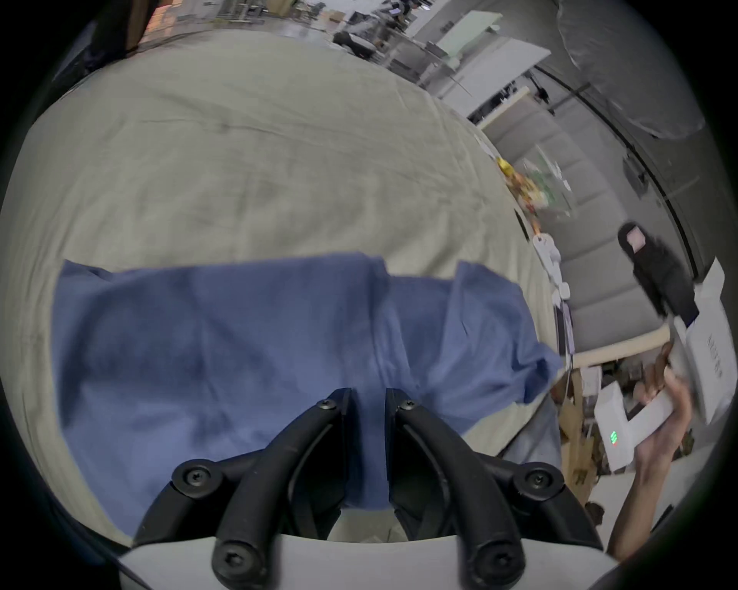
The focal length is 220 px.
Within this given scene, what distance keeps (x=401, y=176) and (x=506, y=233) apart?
0.919 ft

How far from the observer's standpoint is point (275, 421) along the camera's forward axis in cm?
10.1

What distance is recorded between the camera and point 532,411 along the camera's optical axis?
253 mm

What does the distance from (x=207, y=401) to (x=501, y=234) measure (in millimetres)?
474

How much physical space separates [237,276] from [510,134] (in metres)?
1.138

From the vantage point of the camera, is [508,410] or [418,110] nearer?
[508,410]

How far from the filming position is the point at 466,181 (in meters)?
0.364

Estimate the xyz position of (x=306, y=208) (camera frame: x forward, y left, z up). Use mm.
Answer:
(161, 50, 70)

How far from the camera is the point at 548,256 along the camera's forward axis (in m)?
0.488

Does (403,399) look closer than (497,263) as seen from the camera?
Yes

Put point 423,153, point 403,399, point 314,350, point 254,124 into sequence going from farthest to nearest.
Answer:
1. point 423,153
2. point 254,124
3. point 314,350
4. point 403,399

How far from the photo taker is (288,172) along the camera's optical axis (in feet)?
0.531

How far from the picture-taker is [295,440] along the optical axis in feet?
0.204

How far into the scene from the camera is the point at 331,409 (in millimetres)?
85

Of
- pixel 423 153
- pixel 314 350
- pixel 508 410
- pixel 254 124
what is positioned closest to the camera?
pixel 314 350

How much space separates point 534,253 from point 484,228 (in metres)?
0.298

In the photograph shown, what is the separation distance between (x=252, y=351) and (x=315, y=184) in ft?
0.476

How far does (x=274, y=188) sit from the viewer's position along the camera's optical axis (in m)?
0.151

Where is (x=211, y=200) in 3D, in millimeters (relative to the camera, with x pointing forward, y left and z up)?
(121, 113, 69)

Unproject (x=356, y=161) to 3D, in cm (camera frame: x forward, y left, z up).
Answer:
(21.1, 1.4, 14.7)

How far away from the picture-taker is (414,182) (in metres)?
0.257

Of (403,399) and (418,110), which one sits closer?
(403,399)

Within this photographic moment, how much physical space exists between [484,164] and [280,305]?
67.8 centimetres
